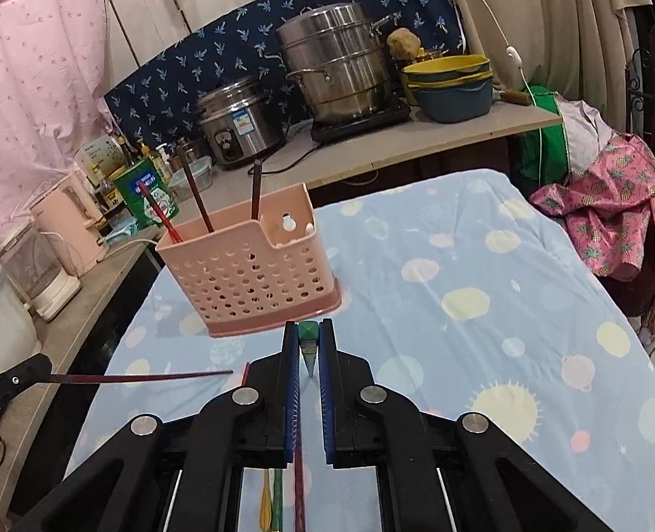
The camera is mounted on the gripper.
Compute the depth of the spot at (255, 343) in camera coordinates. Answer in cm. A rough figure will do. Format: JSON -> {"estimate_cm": 39}
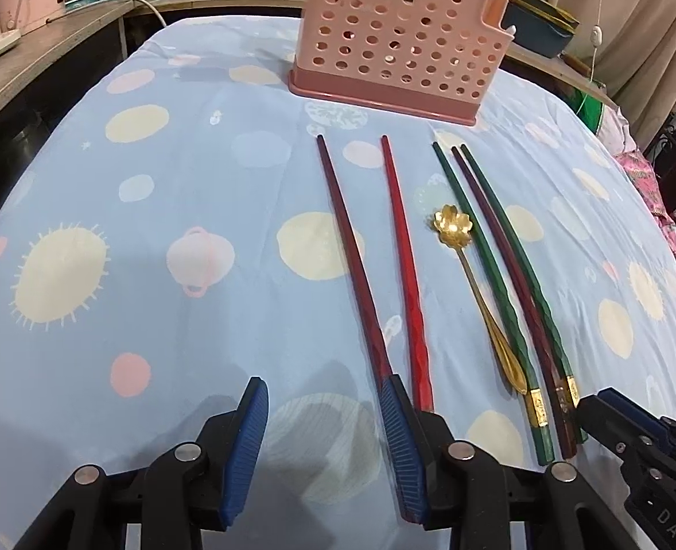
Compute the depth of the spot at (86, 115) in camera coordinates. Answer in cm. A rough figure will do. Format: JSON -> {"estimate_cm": 22}
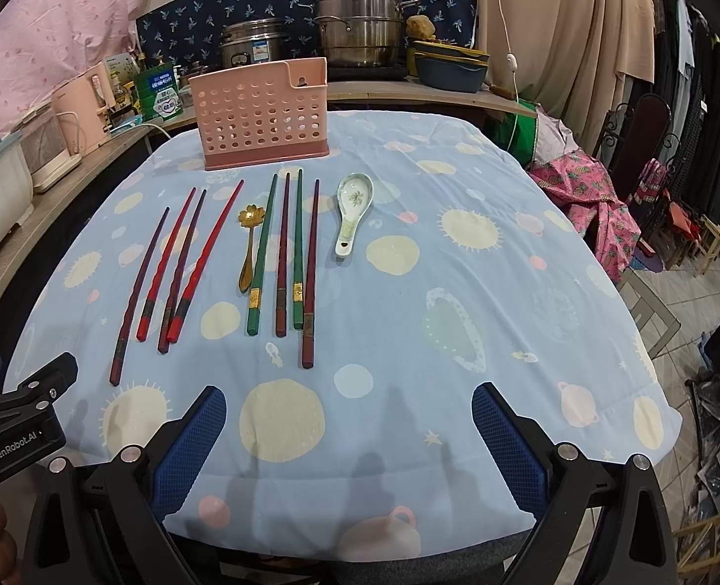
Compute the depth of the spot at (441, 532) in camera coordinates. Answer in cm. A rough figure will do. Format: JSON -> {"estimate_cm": 12}
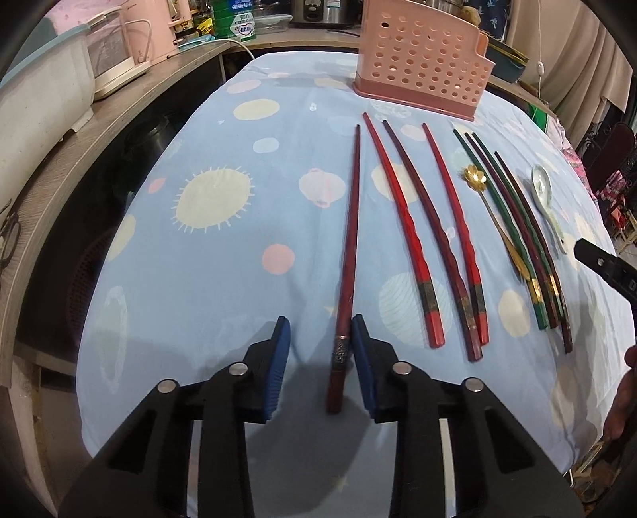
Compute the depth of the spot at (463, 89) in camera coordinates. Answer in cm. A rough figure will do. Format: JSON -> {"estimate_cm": 23}
